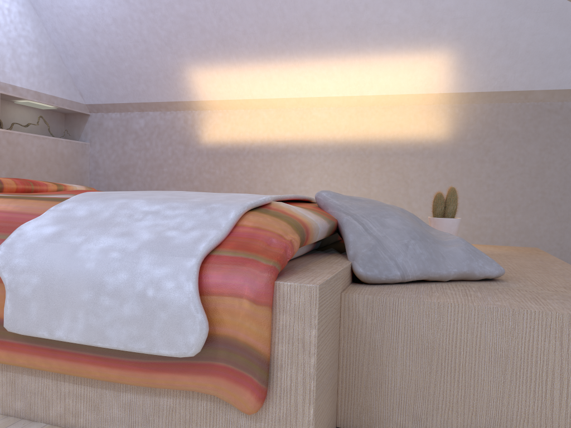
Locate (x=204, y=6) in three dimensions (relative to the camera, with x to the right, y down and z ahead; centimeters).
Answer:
(-60, -153, 366)

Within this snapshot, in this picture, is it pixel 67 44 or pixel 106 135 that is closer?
pixel 67 44

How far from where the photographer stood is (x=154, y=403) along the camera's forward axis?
1.00 m

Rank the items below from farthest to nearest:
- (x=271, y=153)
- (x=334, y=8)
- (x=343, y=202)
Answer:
(x=271, y=153) > (x=334, y=8) > (x=343, y=202)

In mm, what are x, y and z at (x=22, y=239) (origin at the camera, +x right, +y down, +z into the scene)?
(-565, 56, 1061)

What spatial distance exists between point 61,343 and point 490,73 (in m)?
3.38

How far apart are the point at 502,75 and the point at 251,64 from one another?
1.86 metres

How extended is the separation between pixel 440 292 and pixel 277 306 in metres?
0.44

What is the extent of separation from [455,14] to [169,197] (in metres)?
2.82

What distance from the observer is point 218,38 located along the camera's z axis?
382 centimetres

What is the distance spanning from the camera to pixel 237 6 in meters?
3.59

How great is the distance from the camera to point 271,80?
3.97 m

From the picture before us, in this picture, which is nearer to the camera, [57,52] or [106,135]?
[57,52]

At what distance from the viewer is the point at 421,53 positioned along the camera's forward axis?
351 cm

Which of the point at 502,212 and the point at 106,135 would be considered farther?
the point at 106,135

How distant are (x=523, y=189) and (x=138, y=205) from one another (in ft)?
10.6

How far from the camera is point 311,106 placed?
405cm

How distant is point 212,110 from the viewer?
4336 mm

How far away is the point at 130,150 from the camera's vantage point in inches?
181

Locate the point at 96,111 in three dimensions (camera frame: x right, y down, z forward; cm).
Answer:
(-179, -97, 468)

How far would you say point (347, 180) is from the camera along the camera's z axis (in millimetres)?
3995

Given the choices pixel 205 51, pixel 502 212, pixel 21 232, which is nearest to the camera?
pixel 21 232

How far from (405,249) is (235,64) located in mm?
3066
